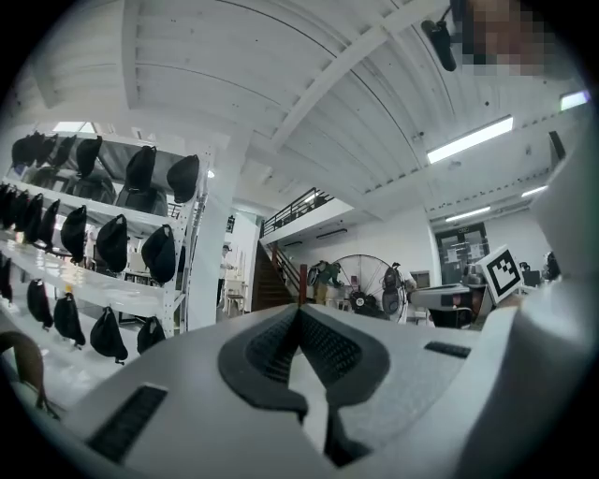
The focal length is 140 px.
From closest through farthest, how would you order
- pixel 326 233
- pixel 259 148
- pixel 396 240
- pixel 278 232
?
pixel 259 148
pixel 396 240
pixel 326 233
pixel 278 232

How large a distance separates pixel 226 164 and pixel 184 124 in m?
0.667

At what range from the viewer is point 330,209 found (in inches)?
121.96

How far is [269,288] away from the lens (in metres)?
3.563

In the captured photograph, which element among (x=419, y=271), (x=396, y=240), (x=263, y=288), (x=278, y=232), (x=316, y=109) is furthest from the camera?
(x=278, y=232)

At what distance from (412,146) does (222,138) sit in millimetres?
2230

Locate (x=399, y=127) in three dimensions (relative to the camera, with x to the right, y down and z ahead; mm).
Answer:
(1131, -1220, 1114)

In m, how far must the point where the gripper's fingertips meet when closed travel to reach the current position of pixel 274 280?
4.071

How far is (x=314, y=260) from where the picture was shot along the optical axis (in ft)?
15.152

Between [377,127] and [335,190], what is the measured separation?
3.400ft

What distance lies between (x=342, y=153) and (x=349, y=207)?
4.153 feet

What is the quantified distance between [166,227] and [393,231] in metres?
3.634

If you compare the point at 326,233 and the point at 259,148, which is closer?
the point at 259,148

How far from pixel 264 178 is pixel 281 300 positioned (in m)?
5.069

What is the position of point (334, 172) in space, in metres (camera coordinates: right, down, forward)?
(0.570, -0.987, 1.982)

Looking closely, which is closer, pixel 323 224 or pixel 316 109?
pixel 316 109

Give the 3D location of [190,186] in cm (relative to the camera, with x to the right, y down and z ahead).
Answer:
(-51.1, -24.6, 56.2)

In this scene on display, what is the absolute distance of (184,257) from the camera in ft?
3.094

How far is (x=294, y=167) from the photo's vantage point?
64.84 inches

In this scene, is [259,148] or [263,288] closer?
[259,148]

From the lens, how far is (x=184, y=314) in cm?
85.3

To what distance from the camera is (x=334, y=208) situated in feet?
9.901

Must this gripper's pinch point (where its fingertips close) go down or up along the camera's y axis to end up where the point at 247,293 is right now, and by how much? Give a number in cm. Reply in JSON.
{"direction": "down", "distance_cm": 115.7}

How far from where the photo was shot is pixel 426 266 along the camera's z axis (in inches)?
85.83

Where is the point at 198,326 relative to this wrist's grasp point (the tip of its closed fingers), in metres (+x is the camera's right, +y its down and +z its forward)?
(-0.723, 0.601, 0.694)

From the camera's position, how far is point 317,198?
4.068 meters

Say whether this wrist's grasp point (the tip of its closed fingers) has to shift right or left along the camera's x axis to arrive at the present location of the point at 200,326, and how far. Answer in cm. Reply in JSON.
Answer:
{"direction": "left", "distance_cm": 70.9}
